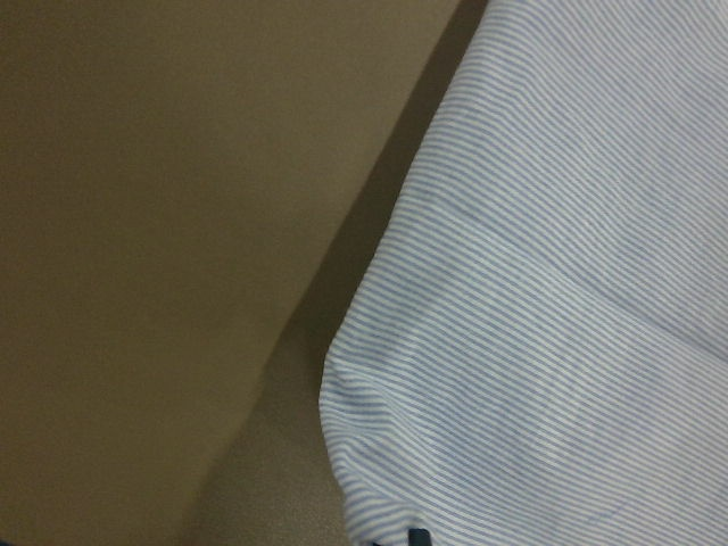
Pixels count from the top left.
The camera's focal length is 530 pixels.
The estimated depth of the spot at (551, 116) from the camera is 7.7 inches.
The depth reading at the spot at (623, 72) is 8.2 inches.
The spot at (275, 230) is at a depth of 7.2 inches.
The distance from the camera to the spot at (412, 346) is 7.1 inches.
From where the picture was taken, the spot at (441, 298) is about 7.2 inches away.
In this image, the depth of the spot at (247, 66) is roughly 6.9 inches.
